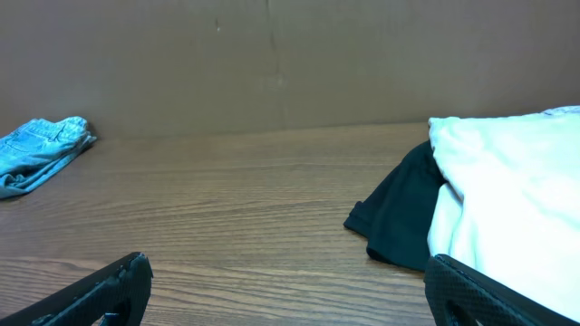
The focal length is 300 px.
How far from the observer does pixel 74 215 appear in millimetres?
453

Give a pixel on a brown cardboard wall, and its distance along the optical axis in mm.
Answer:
(273, 54), 559 mm

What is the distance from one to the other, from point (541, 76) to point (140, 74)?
2.530 ft

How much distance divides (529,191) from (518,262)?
0.324ft

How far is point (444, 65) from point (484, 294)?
55.9 cm

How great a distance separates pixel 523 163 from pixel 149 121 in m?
0.692

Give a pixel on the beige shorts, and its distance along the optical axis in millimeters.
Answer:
(507, 200), 282 millimeters

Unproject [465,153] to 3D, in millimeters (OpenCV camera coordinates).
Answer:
(223, -10, 366)

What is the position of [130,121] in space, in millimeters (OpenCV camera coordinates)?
(-369, -94, 689)

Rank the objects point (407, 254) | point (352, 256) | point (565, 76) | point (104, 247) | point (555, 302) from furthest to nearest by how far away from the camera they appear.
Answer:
point (565, 76) > point (104, 247) > point (352, 256) > point (407, 254) > point (555, 302)

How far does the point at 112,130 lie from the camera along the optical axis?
712 mm

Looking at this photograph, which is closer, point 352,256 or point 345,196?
point 352,256

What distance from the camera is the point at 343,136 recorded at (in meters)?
0.581

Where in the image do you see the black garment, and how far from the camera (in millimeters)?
[403, 212], 340 millimeters

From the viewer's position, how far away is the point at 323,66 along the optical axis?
1.832 ft

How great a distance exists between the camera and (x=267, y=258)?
332 mm

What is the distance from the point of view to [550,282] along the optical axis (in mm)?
221

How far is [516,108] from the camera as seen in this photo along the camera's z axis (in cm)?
55.5

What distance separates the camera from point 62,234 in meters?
0.417

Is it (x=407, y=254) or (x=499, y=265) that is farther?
(x=407, y=254)
